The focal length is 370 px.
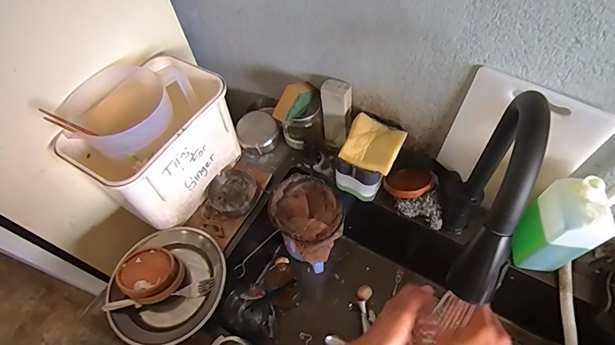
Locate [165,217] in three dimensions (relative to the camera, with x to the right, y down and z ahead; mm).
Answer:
(-268, 84, 693)

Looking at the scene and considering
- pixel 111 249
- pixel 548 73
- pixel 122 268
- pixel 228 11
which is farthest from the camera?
pixel 111 249

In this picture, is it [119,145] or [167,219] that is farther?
[167,219]

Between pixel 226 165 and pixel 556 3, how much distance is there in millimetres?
617

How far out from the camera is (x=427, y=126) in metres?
0.696

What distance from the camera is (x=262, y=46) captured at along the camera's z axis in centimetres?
79.0

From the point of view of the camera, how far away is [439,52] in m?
0.560

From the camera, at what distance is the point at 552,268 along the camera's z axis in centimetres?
65.0

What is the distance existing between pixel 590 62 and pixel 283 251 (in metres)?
0.714

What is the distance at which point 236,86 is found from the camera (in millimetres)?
926

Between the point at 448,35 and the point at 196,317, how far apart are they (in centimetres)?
60.3

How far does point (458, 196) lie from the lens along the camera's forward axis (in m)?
0.704

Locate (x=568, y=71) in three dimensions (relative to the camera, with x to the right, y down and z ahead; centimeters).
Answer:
(34.6, -13.4, 48.6)

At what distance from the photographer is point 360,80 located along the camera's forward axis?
699 mm

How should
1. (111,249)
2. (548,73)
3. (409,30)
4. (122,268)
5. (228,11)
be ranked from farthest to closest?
(111,249)
(228,11)
(122,268)
(409,30)
(548,73)

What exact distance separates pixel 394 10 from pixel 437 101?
179 millimetres

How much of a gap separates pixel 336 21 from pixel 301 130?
0.828ft

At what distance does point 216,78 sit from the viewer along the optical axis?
691 mm

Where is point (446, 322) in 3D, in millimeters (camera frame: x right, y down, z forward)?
(169, 182, 445)

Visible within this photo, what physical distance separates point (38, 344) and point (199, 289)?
1438mm

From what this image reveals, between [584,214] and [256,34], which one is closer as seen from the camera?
[584,214]

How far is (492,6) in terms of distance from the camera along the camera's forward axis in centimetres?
47.2

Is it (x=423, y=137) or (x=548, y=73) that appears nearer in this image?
(x=548, y=73)
